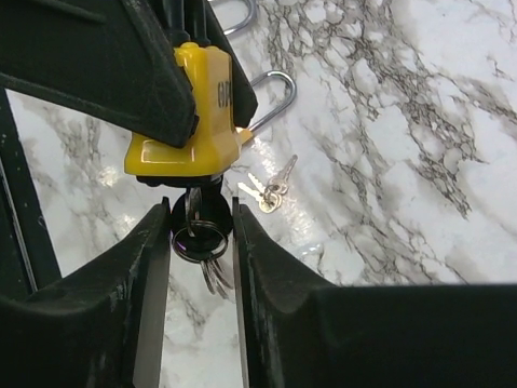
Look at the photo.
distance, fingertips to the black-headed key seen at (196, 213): 10 mm.
